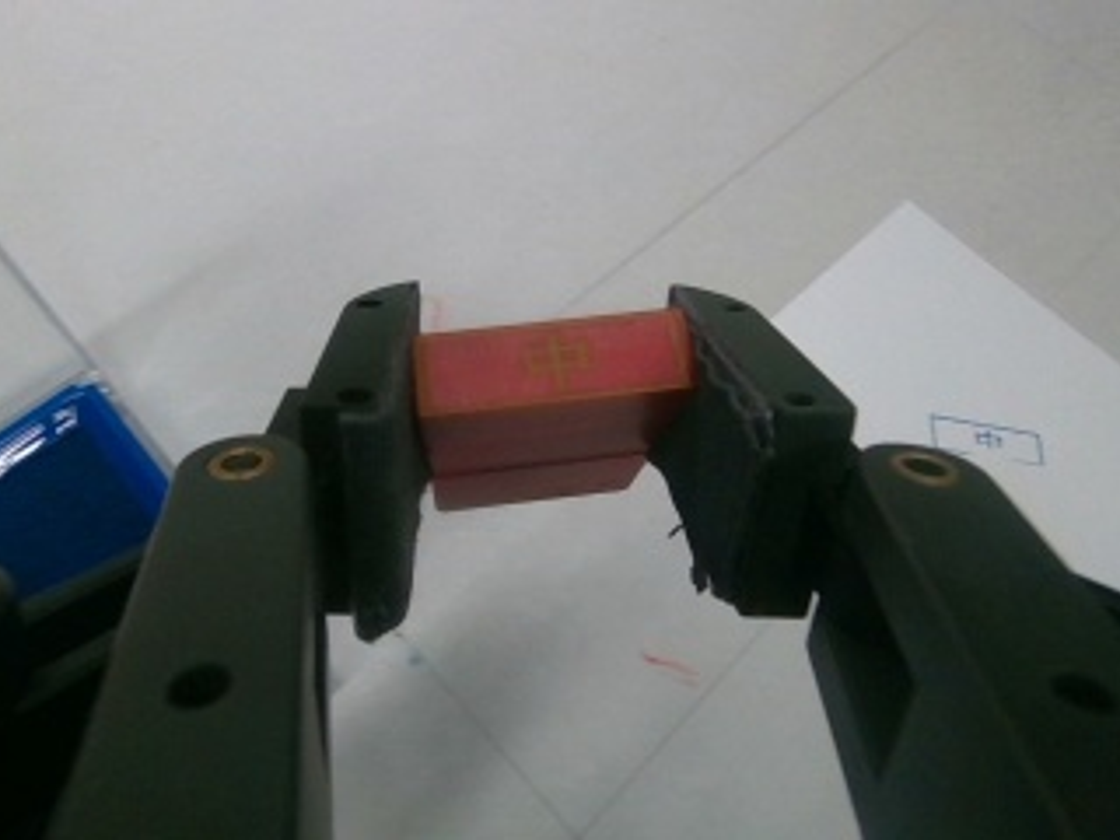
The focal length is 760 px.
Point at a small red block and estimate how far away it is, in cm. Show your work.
Location: (547, 397)
Opposite edges: (422, 423), (687, 396)
Size in the image = sqrt((687 - 422)^2 + (423 - 396)^2) = 266 px
True size: about 3.5 cm
Distance from the camera = focal length * true size / size in the image = 760 * 3.5 / 266 = 10.0 cm
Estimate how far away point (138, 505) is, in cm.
16.4
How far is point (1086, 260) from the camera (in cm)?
23.1
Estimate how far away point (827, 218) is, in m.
0.230
